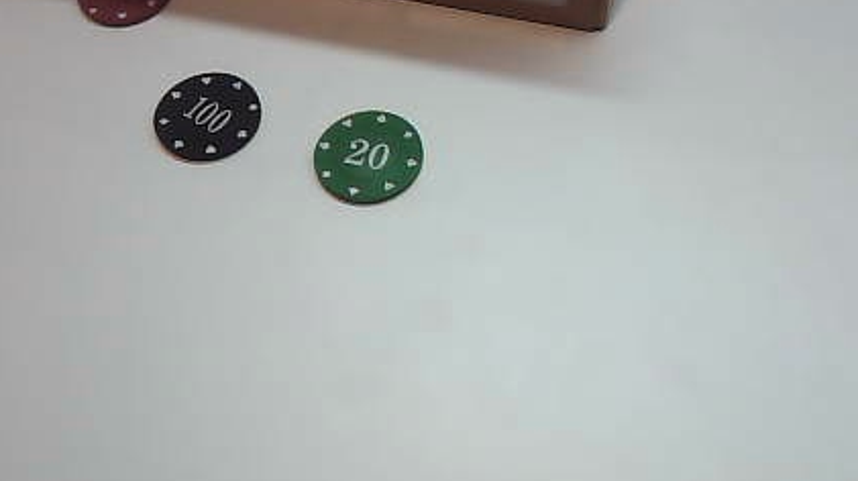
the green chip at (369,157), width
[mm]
40mm wide.
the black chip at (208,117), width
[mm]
39mm wide.
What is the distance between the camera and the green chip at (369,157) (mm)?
325mm or so.
